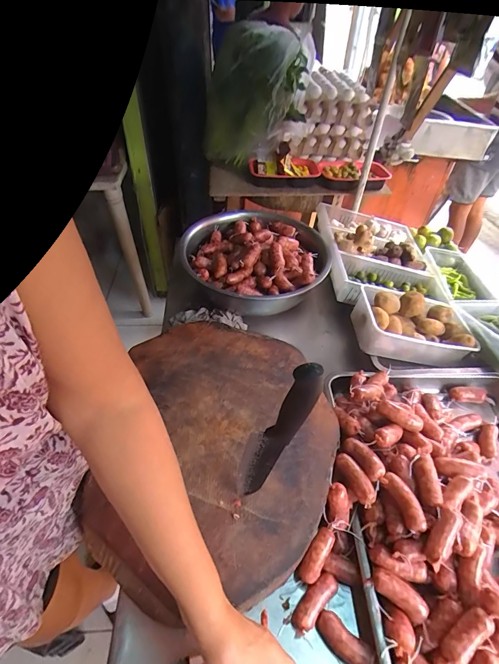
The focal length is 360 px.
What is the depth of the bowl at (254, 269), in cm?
91.5
